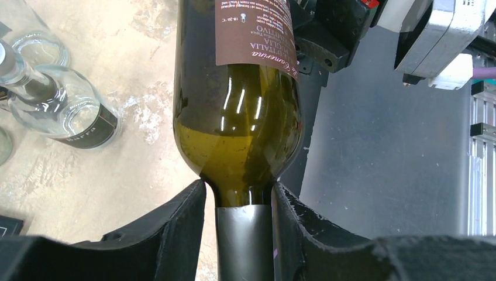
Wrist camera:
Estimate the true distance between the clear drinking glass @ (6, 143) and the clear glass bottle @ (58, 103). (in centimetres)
Estimated: 19.7 cm.

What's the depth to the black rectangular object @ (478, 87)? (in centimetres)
Around 63.4 cm.

